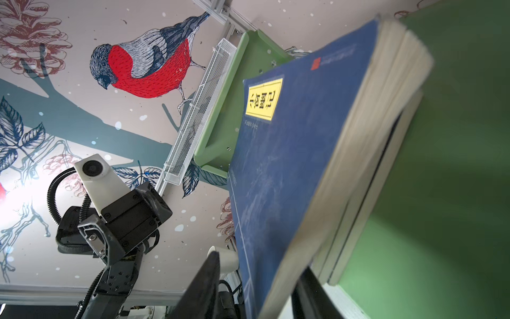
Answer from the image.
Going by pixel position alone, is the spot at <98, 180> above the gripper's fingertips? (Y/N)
Y.
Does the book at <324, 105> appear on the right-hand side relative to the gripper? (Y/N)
Y
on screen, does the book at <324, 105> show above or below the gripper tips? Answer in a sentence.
In the camera image, the book at <324, 105> is above the gripper tips.
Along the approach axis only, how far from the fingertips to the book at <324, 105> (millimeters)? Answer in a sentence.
Moving straight along its axis, the tool tip reaches the level of the book at <324, 105> after 13 millimeters.
